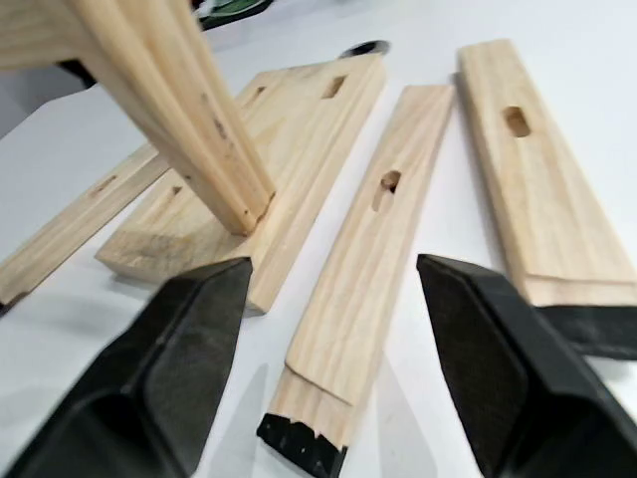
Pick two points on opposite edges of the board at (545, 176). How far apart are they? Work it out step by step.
Actual size ≈ 4.4 cm
Edge pixels: (494, 205), (575, 161)
Size in pixels = √((575 - 494)² + (205 - 161)²) = 92 px
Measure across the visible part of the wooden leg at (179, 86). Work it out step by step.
Actual size ≈ 4.1 cm
Edge pixels: (136, 124), (211, 59)
Size in pixels = √((211 - 136)² + (124 - 59)²) = 99 px
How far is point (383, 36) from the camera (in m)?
0.343
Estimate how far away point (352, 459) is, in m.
0.115
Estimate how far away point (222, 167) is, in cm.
14.2
